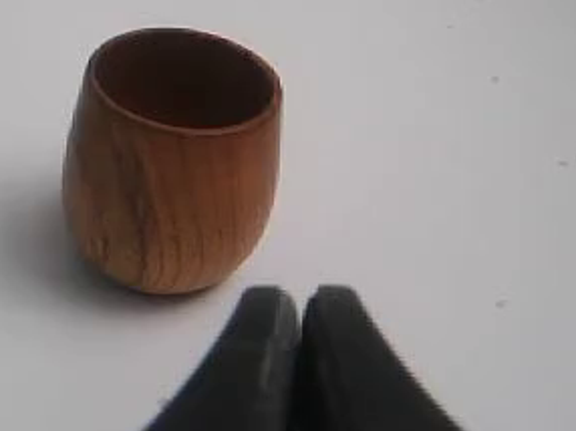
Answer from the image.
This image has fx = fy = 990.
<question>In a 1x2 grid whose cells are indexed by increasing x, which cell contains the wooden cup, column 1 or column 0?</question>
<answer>column 0</answer>
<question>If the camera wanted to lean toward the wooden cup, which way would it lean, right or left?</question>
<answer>left</answer>
